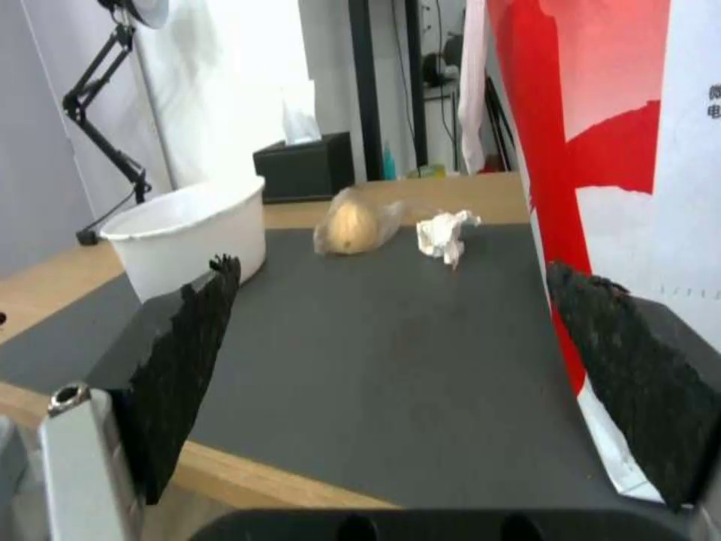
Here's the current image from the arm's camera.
Figure out whether pixel (415, 292) or pixel (426, 171) is nearer the camera.
pixel (415, 292)
Figure out whether pixel (639, 401) or pixel (160, 267) is nearer the camera.
pixel (639, 401)
Figure out whether pixel (410, 321) or pixel (197, 99) is nearer the camera.
pixel (410, 321)
Please tell me the depth of pixel (422, 300) as seen from the camera. Answer in cm.
41.7
Work out how far pixel (410, 321) is from pixel (422, 300). Answer in cm.
3.7
